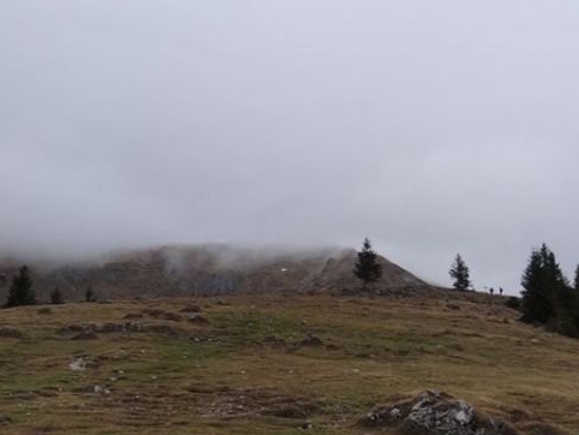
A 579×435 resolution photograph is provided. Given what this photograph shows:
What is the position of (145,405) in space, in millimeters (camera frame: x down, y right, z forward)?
(8975, -6780, 31867)

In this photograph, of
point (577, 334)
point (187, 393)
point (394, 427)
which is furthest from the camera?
point (577, 334)

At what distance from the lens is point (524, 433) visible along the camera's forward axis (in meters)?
27.4

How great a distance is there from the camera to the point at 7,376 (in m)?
37.0

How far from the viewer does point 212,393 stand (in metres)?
34.4

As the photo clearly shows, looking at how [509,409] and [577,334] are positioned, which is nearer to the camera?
[509,409]

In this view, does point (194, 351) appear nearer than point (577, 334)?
Yes

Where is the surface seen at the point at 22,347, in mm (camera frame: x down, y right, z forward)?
(8717, -17608, 44790)

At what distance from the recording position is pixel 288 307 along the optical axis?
225 feet

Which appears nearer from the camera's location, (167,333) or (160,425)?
(160,425)

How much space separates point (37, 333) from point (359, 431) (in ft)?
98.7

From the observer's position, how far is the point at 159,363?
41248 mm

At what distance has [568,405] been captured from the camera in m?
33.8

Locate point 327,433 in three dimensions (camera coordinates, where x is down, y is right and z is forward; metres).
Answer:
(9.02, 1.58, 27.74)

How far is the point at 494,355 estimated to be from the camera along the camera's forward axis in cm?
5102

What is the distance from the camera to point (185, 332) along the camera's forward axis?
51.3m

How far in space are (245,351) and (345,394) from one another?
14121 millimetres

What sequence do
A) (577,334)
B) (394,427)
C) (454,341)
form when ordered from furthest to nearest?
(577,334) → (454,341) → (394,427)

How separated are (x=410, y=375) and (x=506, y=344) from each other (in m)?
19.1

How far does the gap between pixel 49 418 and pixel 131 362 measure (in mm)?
12878

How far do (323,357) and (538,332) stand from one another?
96.7 ft

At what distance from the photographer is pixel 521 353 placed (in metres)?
52.0

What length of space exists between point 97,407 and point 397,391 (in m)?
14.9
